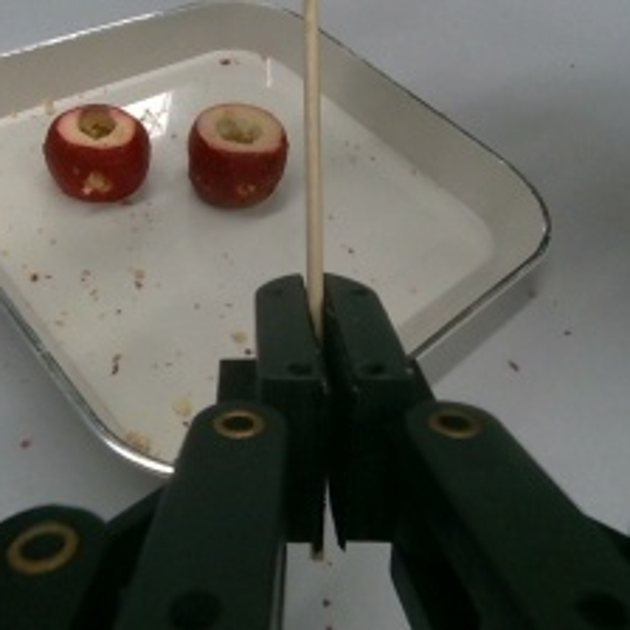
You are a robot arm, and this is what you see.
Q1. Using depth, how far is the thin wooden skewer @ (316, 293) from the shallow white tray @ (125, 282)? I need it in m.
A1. 0.080 metres or so.

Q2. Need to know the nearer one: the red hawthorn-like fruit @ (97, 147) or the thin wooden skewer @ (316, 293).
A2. The thin wooden skewer is closest.

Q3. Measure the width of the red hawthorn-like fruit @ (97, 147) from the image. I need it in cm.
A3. 2.9 centimetres

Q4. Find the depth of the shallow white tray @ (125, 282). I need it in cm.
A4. 16.0 centimetres.

